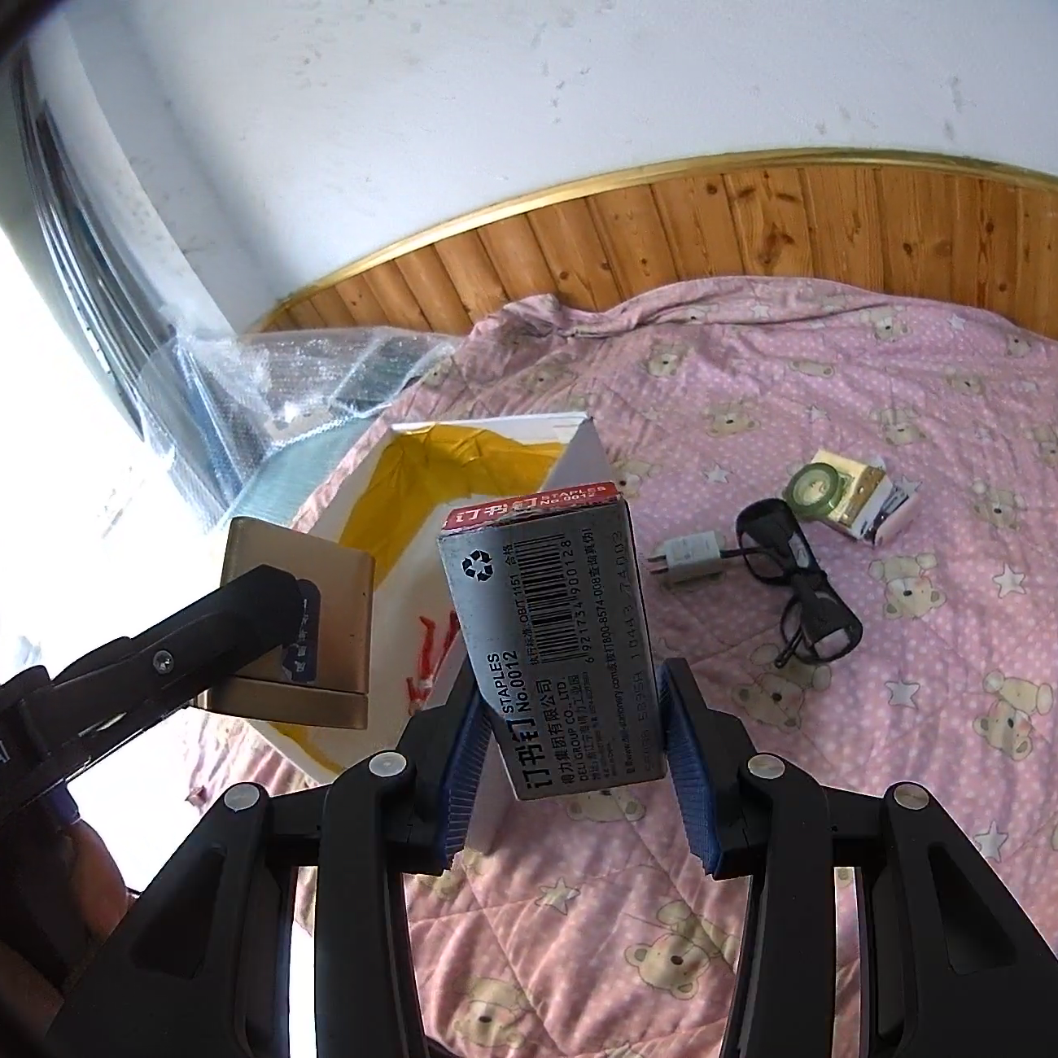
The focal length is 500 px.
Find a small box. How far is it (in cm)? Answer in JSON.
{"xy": [544, 582], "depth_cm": 9.6}
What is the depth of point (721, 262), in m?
0.558
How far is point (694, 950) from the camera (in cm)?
21.2
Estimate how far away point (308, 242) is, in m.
0.746
